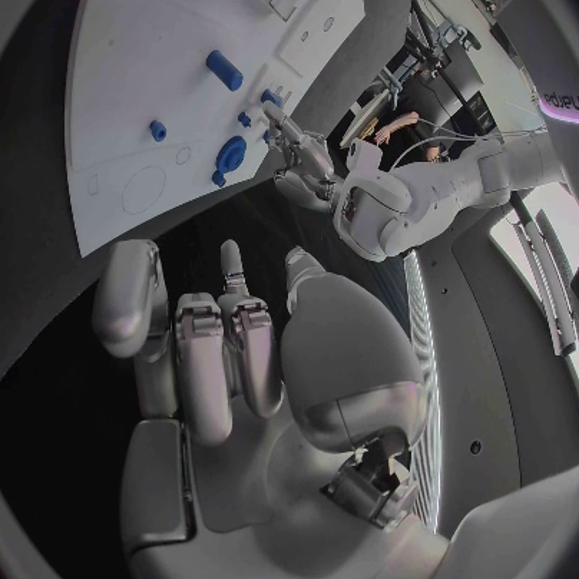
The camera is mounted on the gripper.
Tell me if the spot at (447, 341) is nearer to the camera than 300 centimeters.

Yes

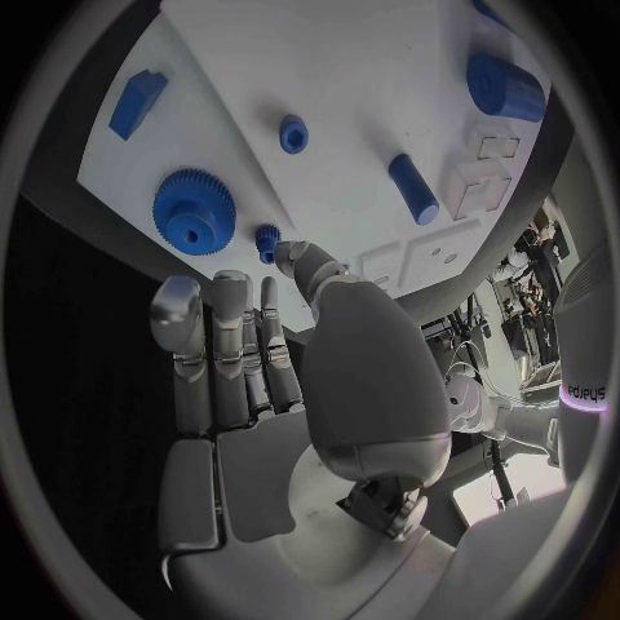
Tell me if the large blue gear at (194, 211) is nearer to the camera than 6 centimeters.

No

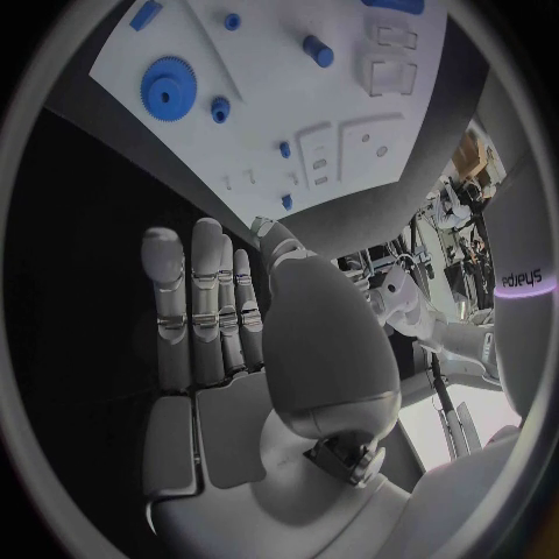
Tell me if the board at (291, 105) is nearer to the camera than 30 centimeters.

Yes

